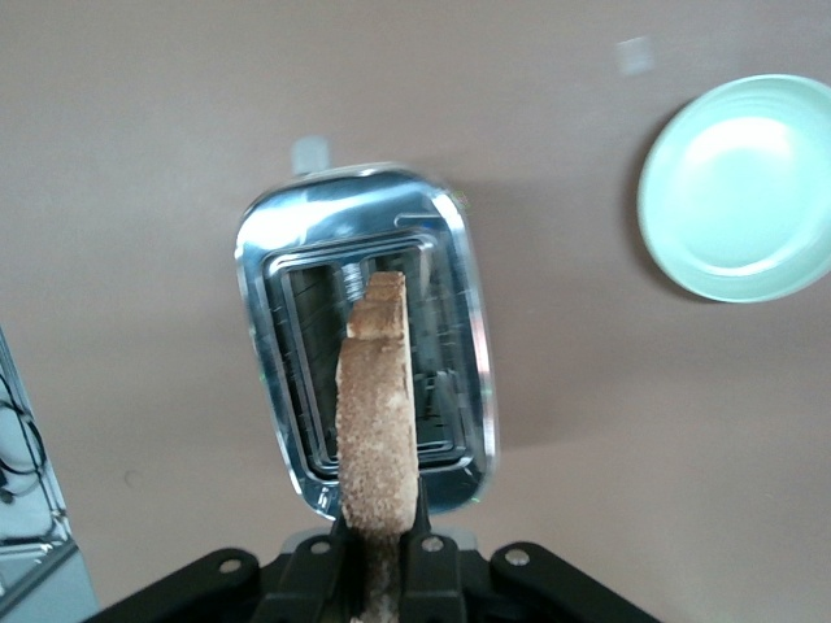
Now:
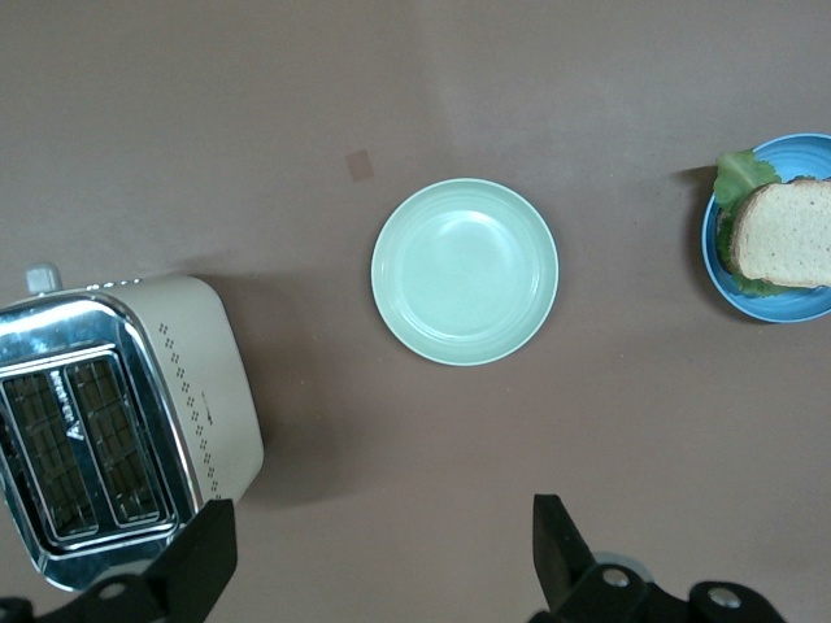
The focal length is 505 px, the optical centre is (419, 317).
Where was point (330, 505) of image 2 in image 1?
[540, 450]
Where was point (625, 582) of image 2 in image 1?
on the gripper
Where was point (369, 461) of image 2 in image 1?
[592, 404]
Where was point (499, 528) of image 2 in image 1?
[725, 489]
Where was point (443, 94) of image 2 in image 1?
out of view
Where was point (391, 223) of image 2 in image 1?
[673, 127]
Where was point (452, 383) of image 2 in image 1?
[701, 322]
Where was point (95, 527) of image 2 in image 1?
hidden
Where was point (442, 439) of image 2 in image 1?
[678, 385]
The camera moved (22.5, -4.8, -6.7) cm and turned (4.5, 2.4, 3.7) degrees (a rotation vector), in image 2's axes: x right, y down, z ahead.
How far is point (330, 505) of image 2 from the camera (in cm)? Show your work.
Match in image 1: (540, 450)
Lens distortion: small
With the camera's turn undone = (540, 450) rotated by (-4.5, -2.4, -3.7) degrees = (530, 484)
Disparity in x = 530 - 330 = 200 px
Pixels from centre = 530 - 419 = 111 px
Depth = (focal length * move right - pixels from centre * move ahead) / disparity = (505 * 22.5 - 111 * (-6.7)) / 200 = (11362.5 - (-743.7)) / 200 = 12106.2 / 200 = 60.5 cm
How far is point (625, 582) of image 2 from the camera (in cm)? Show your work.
Match in image 1: it moves with the camera, so can't triangulate
Estimated depth: about 10.1 cm
